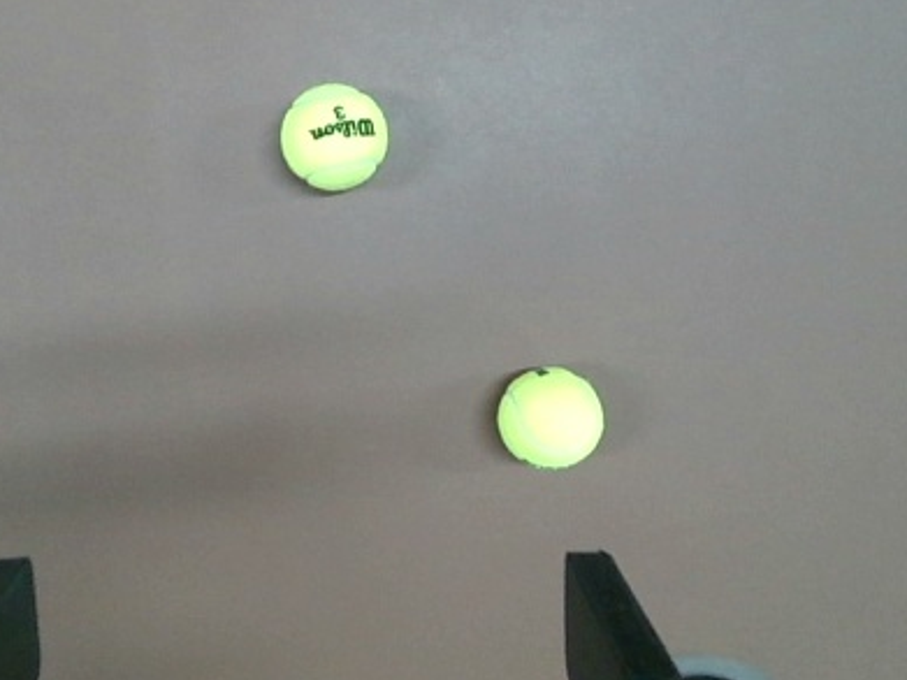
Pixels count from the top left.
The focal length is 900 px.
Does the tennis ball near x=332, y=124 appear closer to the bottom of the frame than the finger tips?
no
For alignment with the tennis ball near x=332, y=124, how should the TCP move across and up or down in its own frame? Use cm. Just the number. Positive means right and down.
-0.2, -8.7
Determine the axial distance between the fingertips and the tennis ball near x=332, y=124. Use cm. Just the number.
40.3
